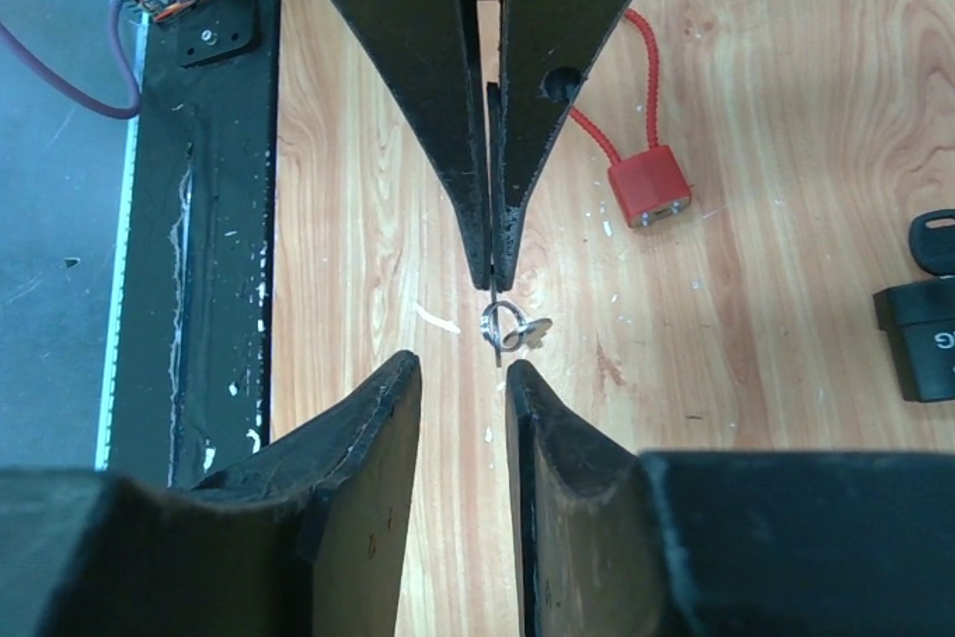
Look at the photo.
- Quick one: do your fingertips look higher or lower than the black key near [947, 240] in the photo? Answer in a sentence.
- In the photo, the fingertips appear lower than the black key near [947, 240].
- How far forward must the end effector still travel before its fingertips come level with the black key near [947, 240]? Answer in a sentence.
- Depth-wise, along the approach, the black key near [947, 240] lies in front of the fingers by 9.8 centimeters.
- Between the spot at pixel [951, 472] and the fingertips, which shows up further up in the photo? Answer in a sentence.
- In the photo, the fingertips appear further up.
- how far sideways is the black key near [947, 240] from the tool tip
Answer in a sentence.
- The side-to-side move that centers the gripper on the black key near [947, 240] is 20.1 centimeters right.
